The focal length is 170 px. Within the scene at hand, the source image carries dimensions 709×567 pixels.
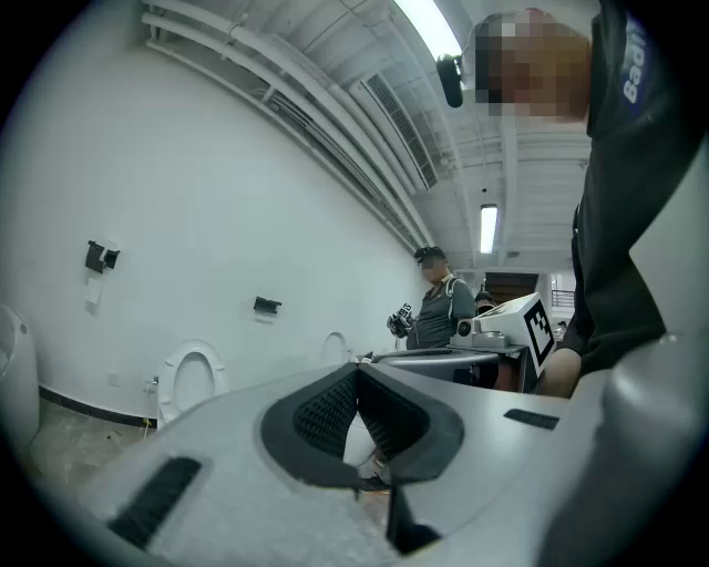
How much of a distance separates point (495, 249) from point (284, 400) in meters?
3.604

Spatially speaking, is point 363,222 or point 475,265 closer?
point 363,222

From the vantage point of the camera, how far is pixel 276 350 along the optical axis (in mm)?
1195

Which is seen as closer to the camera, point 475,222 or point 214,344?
point 214,344

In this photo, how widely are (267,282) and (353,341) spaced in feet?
3.856

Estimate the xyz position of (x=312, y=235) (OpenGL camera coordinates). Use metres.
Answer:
(-0.375, 0.421, -1.433)

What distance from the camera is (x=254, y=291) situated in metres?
1.076

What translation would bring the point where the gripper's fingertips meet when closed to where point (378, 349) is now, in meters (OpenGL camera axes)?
(0.317, -0.889, -2.143)

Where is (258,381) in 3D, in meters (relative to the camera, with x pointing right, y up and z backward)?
(-0.735, -0.756, -1.066)

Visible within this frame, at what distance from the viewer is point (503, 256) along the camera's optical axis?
2580 mm

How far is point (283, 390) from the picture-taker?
0.073m

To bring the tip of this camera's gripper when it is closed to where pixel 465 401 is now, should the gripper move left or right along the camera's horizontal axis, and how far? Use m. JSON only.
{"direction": "right", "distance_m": 0.037}

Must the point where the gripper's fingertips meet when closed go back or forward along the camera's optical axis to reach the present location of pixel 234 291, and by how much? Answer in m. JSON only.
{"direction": "forward", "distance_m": 0.864}

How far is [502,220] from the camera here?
1.872 m

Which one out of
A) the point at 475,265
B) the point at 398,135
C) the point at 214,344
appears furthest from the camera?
the point at 475,265

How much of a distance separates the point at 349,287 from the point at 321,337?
0.595m

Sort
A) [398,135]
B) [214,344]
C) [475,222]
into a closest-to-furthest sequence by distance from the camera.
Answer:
[214,344] < [398,135] < [475,222]

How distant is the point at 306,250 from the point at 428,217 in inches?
80.20

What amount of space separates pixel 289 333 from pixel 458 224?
274.0cm

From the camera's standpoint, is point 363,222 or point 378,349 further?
point 378,349

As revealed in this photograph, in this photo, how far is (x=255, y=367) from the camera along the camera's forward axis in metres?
1.059

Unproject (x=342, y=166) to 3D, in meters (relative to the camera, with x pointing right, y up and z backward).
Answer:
(-0.133, 1.252, -1.593)

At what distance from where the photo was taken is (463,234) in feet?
8.158

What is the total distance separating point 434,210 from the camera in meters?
2.250

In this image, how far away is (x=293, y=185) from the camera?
1.251 meters

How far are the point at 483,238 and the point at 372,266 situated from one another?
5.369 feet

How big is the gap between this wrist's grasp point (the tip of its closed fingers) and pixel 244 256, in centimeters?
120.9
